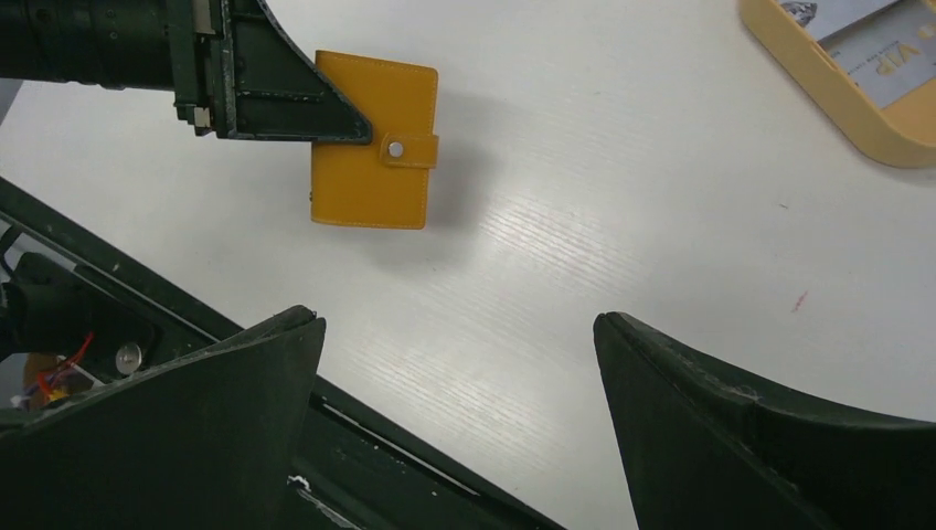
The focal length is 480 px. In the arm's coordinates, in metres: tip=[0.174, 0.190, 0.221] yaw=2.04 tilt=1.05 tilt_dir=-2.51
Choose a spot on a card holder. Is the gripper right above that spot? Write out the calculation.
Card holder: at (369, 177)
Where the gripper would land: (536, 331)
Offset right in the picture ~ -0.092 m
Offset up in the picture ~ 0.095 m
Picture right, in the arm's axes = (cos(yaw), sin(yaw)) = (cos(2.04), sin(2.04)) = (-0.452, 0.892)
Picture up, in the arm's axes = (-sin(yaw), cos(yaw)) = (-0.892, -0.452)
Move = offset right * picture right + offset up * picture up = -0.092 * (-0.452, 0.892) + 0.095 * (-0.892, -0.452) = (-0.043, -0.125) m
Target = tip + move = (0.174, 0.190) + (-0.043, -0.125) = (0.131, 0.065) m
Length of the move = sqrt((-0.043)**2 + (-0.125)**2) = 0.132 m
Lined up (within 0.02 m)? 0.132 >= 0.02, so no
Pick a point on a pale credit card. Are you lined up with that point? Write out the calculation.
Pale credit card: at (885, 50)
Where the gripper would land: (536, 331)
Offset right in the picture ~ 0.241 m
Offset up in the picture ~ 0.190 m
Picture right, in the arm's axes = (cos(yaw), sin(yaw)) = (cos(2.04), sin(2.04)) = (-0.452, 0.892)
Picture up, in the arm's axes = (-sin(yaw), cos(yaw)) = (-0.892, -0.452)
Move = offset right * picture right + offset up * picture up = 0.241 * (-0.452, 0.892) + 0.190 * (-0.892, -0.452) = (-0.278, 0.129) m
Target = tip + move = (0.174, 0.190) + (-0.278, 0.129) = (-0.104, 0.319) m
Length of the move = sqrt((-0.278)**2 + 0.129**2) = 0.306 m
Lined up (within 0.02 m)? 0.306 >= 0.02, so no
